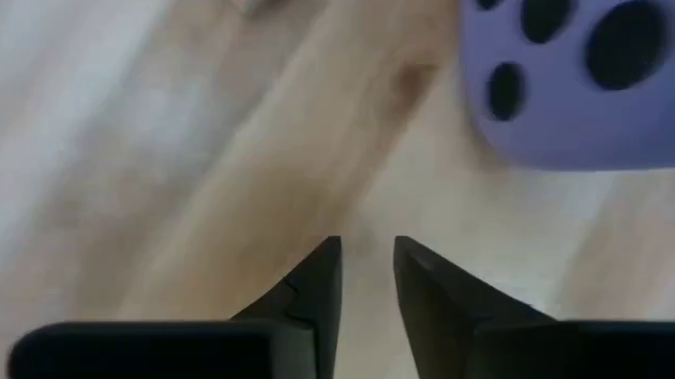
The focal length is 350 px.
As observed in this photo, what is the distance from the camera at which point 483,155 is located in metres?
0.12

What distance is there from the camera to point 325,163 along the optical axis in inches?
4.32

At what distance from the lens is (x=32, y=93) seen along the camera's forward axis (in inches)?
3.58

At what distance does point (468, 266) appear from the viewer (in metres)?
0.12

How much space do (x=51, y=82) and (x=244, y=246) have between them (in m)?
0.07

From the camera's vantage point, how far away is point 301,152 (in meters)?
0.11

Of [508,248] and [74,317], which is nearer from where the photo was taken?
[74,317]

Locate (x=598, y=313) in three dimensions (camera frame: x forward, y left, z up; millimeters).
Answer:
(138, -106, -50)

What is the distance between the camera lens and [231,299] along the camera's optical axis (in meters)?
0.10

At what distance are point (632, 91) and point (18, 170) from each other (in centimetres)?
14.9

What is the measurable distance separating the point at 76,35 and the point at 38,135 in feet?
0.09

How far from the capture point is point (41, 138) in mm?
92

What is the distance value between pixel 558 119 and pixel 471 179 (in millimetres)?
38

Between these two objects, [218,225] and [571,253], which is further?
[571,253]

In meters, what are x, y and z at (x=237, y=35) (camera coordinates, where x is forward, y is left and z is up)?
(0.103, 0.030, 0.045)

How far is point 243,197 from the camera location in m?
0.10

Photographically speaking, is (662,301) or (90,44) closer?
(90,44)
